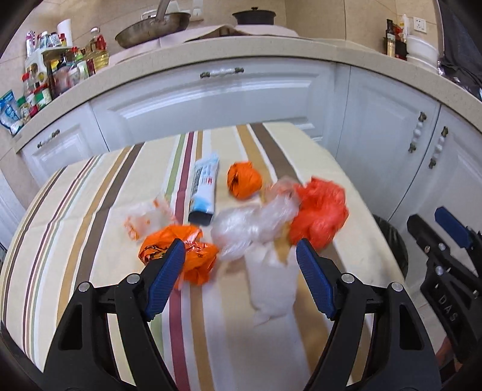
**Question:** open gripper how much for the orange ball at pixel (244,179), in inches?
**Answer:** 1.7 inches

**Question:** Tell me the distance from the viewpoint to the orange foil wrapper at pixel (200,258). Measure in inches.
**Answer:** 5.0 inches

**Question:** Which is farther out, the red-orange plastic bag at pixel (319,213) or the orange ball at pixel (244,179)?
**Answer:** The orange ball

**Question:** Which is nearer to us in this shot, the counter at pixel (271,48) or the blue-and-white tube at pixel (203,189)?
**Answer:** The blue-and-white tube

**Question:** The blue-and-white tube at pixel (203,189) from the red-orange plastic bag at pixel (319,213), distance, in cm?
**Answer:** 12.7 centimeters

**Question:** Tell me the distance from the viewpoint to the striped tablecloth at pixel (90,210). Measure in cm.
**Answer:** 23.7 centimeters

